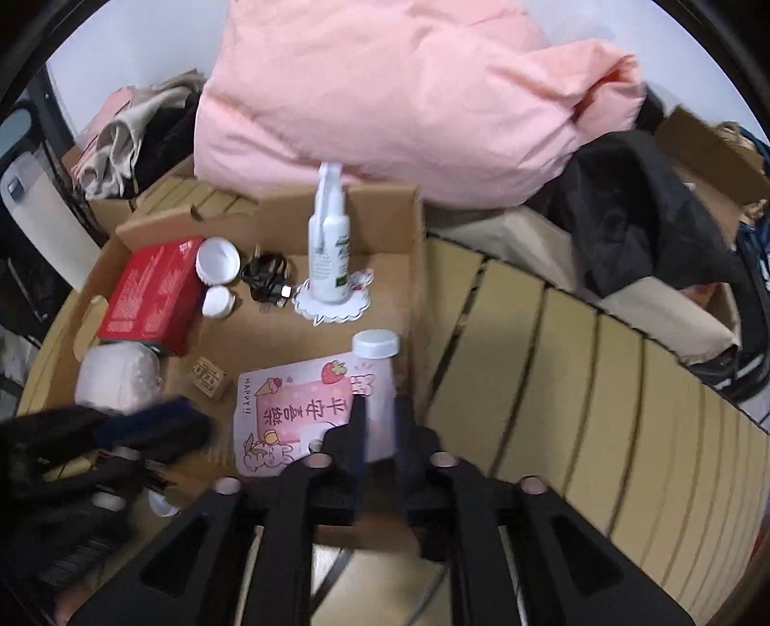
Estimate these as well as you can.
the small white spray bottle located at (330, 225) span across: 27 millimetres
farther object (the cardboard box located at (252, 340) | the small white spray bottle located at (330, 225)): the cardboard box
